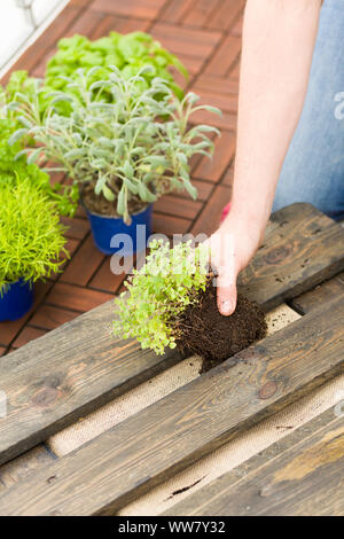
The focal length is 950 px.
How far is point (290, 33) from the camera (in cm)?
130.2
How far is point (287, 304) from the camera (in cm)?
139.2
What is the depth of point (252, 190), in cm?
132.6
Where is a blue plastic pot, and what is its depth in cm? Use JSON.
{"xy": [120, 232], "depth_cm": 168.4}
